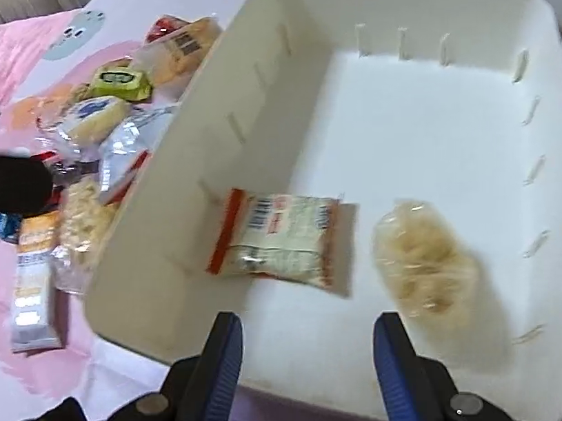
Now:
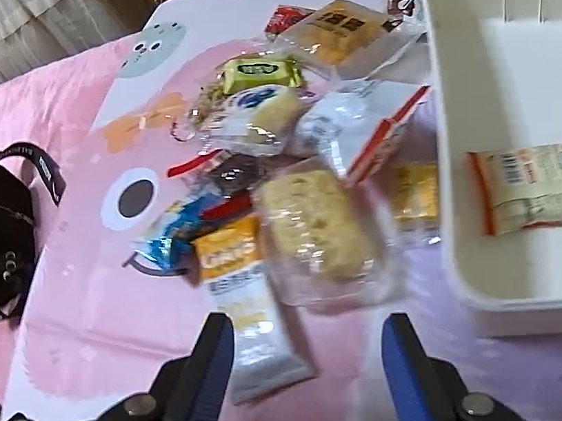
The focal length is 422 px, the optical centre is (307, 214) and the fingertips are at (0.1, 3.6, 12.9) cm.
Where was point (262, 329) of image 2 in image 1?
[36, 301]
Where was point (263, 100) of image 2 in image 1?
[92, 112]
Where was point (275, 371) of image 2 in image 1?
[37, 335]
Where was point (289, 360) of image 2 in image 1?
[46, 330]
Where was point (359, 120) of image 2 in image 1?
[126, 148]
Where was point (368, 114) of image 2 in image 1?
[135, 144]
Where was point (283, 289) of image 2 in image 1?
[57, 274]
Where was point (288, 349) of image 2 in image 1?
[47, 321]
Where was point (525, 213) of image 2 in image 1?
[248, 262]
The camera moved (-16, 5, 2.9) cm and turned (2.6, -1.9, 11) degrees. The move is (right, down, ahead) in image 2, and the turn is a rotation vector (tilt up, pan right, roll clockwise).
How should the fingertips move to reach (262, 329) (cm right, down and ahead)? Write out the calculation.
Match in image 1: (36, 301)
Lens distortion: too large to triangulate
Depth by eye ≈ 25.5 cm
Right of the camera ≈ -2.8 cm
Down from the camera ≈ 7.2 cm
From the fingertips = (right, down, depth) - fingertips = (-2.8, 7.2, 25.5) - (0.1, 3.6, 12.9) = (-2.9, 3.6, 12.6) cm
Would closing now pinch that exact spot? no
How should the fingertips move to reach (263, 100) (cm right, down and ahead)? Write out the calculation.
Match in image 1: (92, 112)
Lens distortion: too large to triangulate
Depth by eye ≈ 31.9 cm
Right of the camera ≈ -3.4 cm
Down from the camera ≈ -8.8 cm
From the fingertips = (right, down, depth) - fingertips = (-3.4, -8.8, 31.9) - (0.1, 3.6, 12.9) = (-3.5, -12.4, 19.0) cm
Would closing now pinch that exact spot? no
